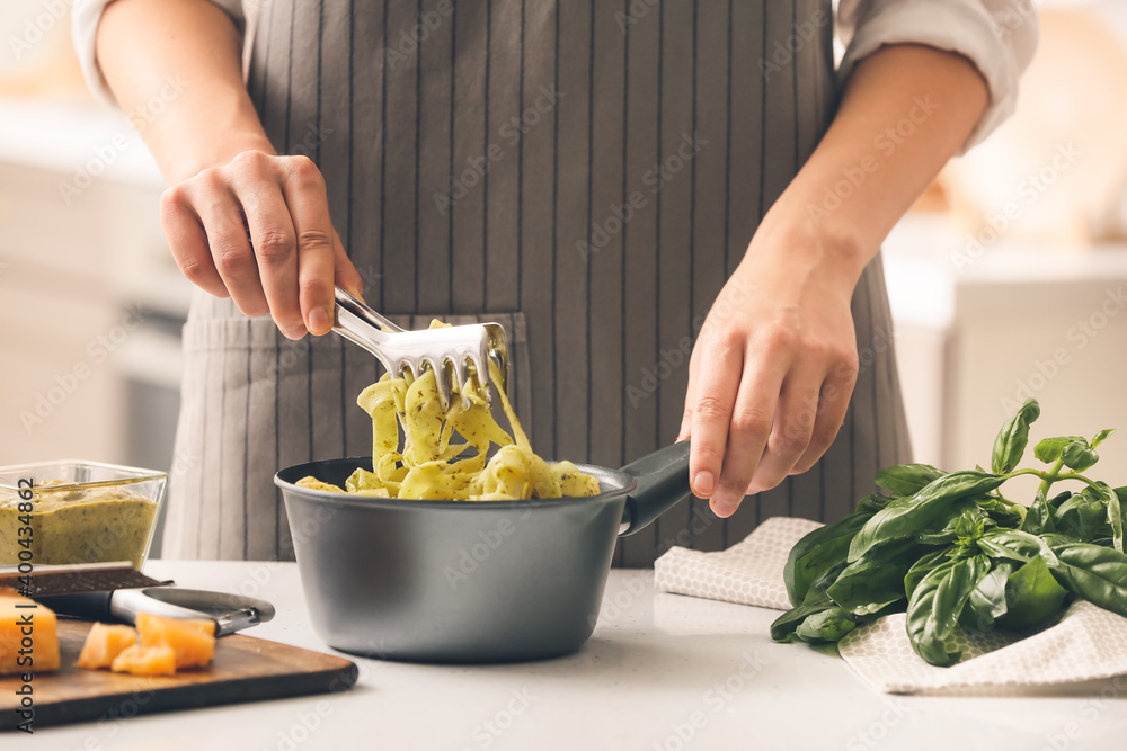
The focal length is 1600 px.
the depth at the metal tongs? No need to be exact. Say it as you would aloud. Eighty-five centimetres
